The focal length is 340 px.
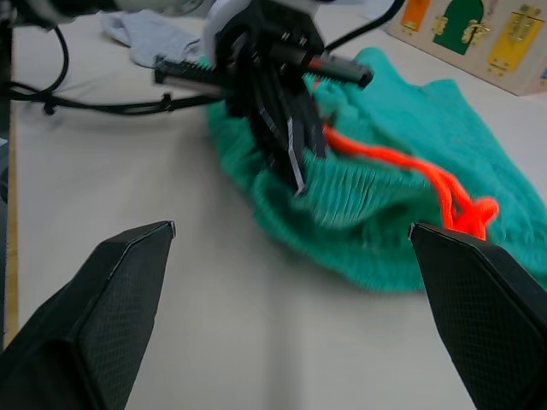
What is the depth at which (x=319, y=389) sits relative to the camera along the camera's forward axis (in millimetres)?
152

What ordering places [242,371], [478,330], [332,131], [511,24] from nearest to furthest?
[478,330] < [242,371] < [332,131] < [511,24]

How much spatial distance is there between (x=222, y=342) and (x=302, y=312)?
0.044m

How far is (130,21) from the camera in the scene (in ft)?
1.524

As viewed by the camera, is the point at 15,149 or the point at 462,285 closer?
the point at 462,285

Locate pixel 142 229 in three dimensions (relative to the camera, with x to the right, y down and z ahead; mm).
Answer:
(-35, 7, 88)

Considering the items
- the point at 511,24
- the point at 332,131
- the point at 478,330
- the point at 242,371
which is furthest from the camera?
the point at 511,24

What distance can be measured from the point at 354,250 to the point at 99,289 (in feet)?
0.492

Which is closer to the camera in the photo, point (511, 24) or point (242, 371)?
point (242, 371)

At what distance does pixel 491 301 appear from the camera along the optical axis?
0.064 m

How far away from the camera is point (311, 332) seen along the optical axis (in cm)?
17.2

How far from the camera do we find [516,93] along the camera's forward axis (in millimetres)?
507

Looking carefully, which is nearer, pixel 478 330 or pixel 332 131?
pixel 478 330

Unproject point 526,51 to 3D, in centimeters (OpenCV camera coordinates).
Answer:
(37.1, -22.1, 48.9)

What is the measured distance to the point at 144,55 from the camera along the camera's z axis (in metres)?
0.400

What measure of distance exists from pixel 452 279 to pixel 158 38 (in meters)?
0.476

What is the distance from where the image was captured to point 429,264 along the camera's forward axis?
0.302 ft

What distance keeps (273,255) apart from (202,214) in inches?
2.21

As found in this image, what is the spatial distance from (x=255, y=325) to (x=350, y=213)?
0.075 meters

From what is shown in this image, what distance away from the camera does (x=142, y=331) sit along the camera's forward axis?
7.6 centimetres

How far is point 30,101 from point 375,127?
0.304m

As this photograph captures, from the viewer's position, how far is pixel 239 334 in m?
0.167

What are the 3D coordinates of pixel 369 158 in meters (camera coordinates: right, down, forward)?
(0.052, -0.024, 0.183)
